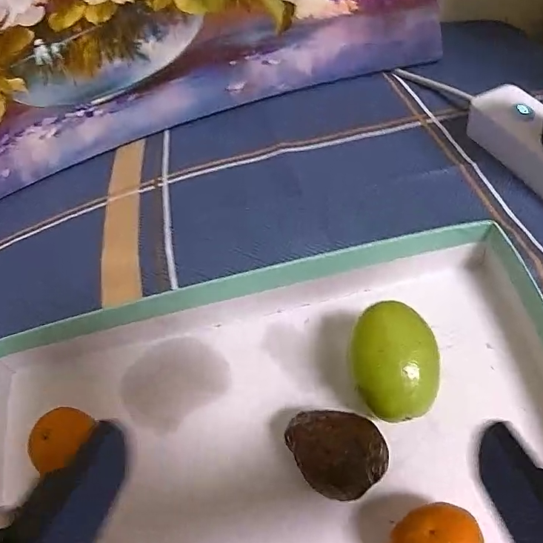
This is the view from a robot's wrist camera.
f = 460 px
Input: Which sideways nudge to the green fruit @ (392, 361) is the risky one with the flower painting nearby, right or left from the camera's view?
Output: left
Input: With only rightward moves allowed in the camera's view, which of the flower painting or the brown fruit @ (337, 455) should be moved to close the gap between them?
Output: the flower painting
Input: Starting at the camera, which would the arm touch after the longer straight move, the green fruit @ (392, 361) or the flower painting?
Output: the flower painting
